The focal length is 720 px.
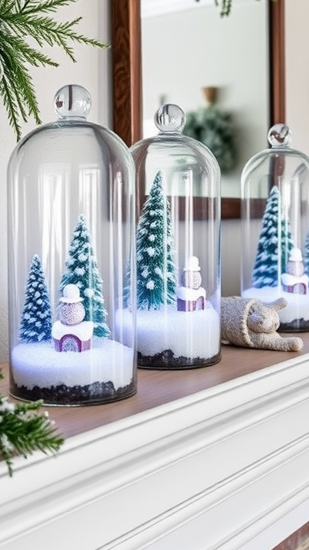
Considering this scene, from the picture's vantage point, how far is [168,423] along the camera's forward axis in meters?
0.66

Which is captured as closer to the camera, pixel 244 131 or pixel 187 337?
pixel 187 337

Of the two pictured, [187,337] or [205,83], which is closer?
[187,337]

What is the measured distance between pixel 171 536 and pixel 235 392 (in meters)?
0.17

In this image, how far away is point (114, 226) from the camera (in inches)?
28.7

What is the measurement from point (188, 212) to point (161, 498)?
0.31m

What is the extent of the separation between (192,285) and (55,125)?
0.24 metres

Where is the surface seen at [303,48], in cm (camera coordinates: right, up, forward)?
(33, 50, 155)

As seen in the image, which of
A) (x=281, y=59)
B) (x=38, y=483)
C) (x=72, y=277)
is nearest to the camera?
(x=38, y=483)

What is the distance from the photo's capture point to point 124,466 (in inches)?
25.2

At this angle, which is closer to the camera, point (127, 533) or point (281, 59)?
point (127, 533)

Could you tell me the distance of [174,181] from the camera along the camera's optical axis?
851 mm

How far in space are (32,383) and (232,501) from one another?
13.2 inches

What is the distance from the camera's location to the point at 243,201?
115 cm

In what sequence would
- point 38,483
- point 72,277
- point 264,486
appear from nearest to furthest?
point 38,483
point 72,277
point 264,486

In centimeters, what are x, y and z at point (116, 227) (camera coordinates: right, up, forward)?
(-4, 5, 73)

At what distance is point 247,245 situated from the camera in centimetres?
114

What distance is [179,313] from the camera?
0.81m

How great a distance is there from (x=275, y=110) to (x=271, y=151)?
309 millimetres

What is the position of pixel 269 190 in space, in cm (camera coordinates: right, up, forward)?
(17, 13, 109)

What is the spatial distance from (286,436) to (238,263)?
1.45 ft

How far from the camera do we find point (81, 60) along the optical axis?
3.14 feet

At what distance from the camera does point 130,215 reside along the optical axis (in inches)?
29.5
